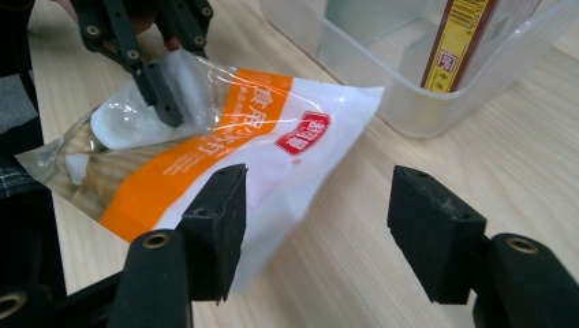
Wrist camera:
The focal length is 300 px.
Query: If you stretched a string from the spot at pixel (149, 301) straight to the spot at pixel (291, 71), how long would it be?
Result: Just about 0.228 m.
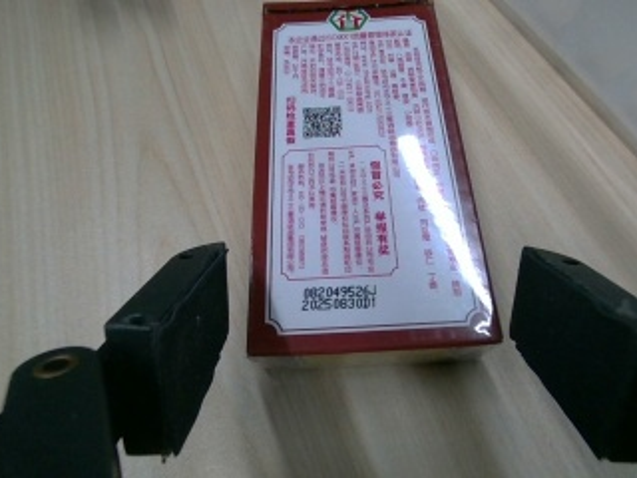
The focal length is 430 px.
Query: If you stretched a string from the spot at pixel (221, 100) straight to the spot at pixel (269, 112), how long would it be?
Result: Just about 0.043 m.
